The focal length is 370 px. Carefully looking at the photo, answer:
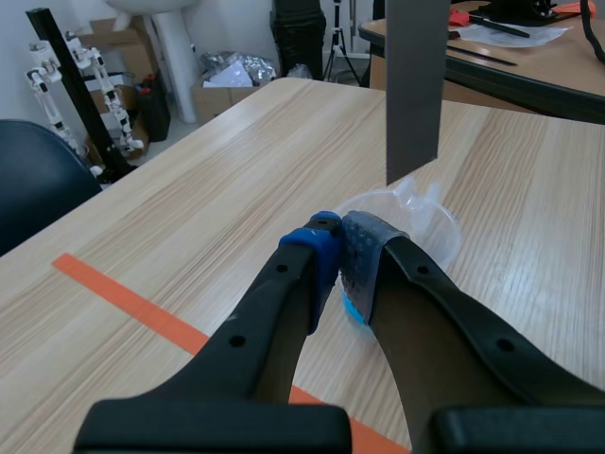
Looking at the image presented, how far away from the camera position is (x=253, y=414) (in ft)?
0.15

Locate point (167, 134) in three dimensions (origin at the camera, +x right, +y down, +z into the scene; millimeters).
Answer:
(-873, -626, 2343)

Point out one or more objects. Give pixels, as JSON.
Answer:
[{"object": "plate", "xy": [415, 85]}]

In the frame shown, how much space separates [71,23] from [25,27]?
496 mm

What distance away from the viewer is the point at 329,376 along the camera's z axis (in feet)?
0.93

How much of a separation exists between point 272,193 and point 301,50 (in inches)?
84.44

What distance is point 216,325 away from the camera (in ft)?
1.06

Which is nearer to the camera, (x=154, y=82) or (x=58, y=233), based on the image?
(x=58, y=233)

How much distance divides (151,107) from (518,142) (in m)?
2.15

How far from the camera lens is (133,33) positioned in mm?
2126

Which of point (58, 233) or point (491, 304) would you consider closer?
point (491, 304)

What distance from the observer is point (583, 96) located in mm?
571

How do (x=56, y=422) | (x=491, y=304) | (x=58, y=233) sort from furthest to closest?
(x=58, y=233), (x=491, y=304), (x=56, y=422)

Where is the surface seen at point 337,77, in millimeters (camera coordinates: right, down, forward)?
(206, -1033, 2444)

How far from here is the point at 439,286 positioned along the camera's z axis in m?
0.08

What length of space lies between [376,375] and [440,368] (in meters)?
0.22

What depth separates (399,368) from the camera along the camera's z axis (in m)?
0.10

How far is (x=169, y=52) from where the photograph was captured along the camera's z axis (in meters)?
2.19
